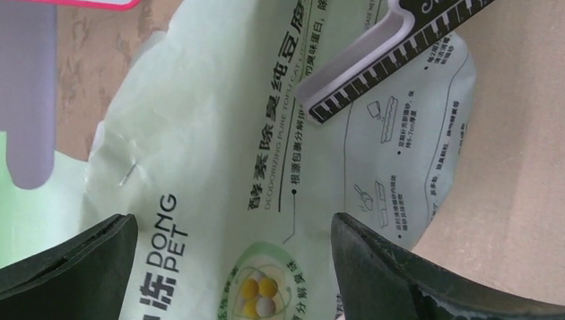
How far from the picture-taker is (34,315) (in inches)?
2.94

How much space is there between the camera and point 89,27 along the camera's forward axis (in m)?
0.477

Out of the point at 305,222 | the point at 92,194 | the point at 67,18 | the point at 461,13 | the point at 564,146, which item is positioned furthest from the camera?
the point at 67,18

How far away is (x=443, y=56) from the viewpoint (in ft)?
0.622

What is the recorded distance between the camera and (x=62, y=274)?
86mm

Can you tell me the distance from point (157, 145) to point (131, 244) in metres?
0.038

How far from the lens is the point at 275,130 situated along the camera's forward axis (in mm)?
166

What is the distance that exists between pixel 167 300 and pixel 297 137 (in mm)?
90

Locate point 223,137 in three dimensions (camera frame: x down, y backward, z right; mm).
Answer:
(-8, -139, -22)

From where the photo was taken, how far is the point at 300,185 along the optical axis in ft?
0.610

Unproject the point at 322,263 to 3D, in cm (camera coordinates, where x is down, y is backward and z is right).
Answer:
(4.9, -18.5, 1.8)

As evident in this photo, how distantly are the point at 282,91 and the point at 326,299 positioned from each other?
9.7cm

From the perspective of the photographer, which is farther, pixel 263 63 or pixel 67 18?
pixel 67 18

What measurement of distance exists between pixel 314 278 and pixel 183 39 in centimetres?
11.9

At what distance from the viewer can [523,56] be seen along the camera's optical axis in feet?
0.860

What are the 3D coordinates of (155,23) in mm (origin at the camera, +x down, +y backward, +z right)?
(-152, -418, -142)

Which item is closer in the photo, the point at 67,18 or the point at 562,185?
the point at 562,185

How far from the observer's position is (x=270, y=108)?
15.9 centimetres

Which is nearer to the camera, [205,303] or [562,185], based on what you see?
[205,303]

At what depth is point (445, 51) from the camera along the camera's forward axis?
0.188 meters

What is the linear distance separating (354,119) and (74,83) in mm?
454

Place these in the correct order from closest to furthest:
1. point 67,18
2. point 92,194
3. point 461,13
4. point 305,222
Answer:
point 92,194 < point 461,13 < point 305,222 < point 67,18

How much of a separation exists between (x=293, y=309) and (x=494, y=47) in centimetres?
22.1
